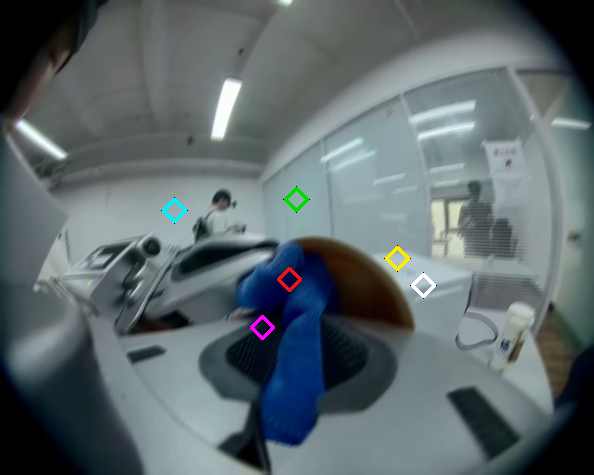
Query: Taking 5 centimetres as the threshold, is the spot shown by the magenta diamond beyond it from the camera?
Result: Yes.
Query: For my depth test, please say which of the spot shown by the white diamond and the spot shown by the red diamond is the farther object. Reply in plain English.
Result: When the spot shown by the white diamond and the spot shown by the red diamond are compared by camera distance, the farther is the spot shown by the white diamond.
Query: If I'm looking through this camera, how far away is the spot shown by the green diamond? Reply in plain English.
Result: The camera sees the spot shown by the green diamond at a depth of 217.3 centimetres.
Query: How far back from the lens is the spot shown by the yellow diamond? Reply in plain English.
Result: The range from the camera to the spot shown by the yellow diamond is 55.4 centimetres.
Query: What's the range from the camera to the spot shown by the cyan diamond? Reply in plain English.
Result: Judging by eye, the spot shown by the cyan diamond is 221.7 centimetres from the camera.
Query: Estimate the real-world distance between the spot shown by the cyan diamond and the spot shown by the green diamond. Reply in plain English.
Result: In the real scene, the spot shown by the cyan diamond and the spot shown by the green diamond are separated by 243.8 centimetres, point to point.
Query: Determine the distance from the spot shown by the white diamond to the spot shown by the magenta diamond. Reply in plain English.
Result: A straight line from the spot shown by the white diamond to the spot shown by the magenta diamond would be 39.7 centimetres long.
